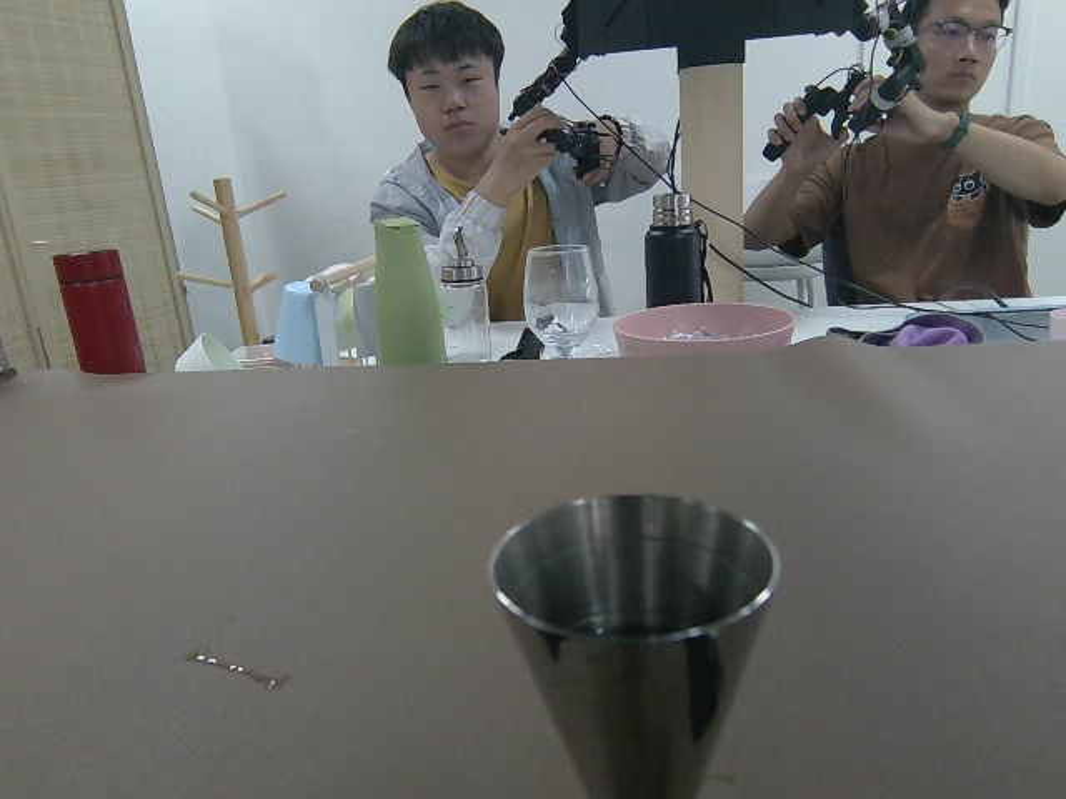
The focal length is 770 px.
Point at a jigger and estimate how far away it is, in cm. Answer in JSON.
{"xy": [635, 598], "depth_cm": 14.9}
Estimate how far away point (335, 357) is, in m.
0.883
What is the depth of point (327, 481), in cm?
47.9
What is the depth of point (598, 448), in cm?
49.7
